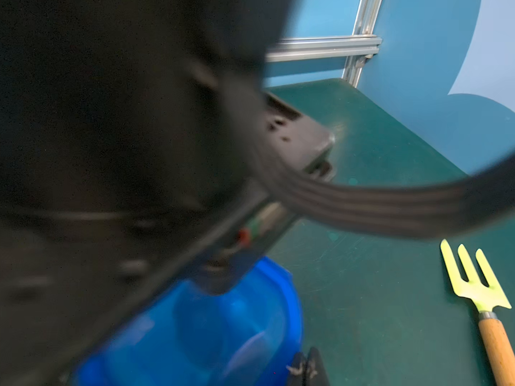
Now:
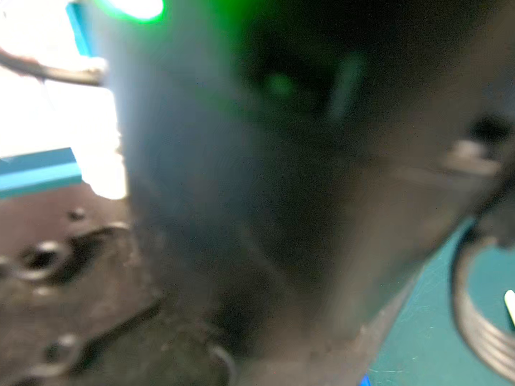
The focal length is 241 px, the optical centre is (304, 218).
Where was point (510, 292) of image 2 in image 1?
[444, 240]
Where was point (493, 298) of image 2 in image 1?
[435, 245]
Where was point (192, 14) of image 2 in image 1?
out of view
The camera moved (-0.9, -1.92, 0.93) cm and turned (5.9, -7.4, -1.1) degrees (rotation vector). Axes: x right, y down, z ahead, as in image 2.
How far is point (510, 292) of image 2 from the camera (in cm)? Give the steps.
Match in image 1: (444, 240)
Lens distortion: small, but non-square pixels can throw off triangulation
Depth ≈ 29.9 cm
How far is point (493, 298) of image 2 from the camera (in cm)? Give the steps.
Match in image 1: (435, 245)
Lens distortion: small, but non-square pixels can throw off triangulation
Depth ≈ 29.5 cm
